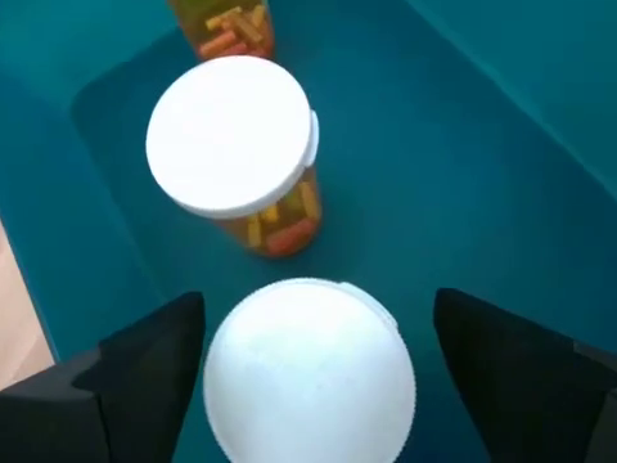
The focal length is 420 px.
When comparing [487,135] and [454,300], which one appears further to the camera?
[487,135]

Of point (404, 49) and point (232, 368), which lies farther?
point (404, 49)

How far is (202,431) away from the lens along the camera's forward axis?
0.427 feet

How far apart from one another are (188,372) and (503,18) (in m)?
0.169

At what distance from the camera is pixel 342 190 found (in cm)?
17.4

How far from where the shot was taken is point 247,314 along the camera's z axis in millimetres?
89

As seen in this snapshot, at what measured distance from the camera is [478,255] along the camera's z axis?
0.161 metres

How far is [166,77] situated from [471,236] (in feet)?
0.518

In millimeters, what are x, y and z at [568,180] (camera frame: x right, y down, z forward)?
(100, -19, 166)

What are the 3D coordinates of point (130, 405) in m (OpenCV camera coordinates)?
(-0.029, 0.028, 0.065)

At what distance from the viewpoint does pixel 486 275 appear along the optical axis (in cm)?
15.8

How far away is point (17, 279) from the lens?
0.178 metres

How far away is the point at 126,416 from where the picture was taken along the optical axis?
0.064m

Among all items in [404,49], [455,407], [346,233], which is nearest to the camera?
[455,407]

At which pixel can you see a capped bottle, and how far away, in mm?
[306, 373], 83 mm

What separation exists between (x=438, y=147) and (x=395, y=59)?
48 mm

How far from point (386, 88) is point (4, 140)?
0.152m

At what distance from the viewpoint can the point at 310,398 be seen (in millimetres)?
81
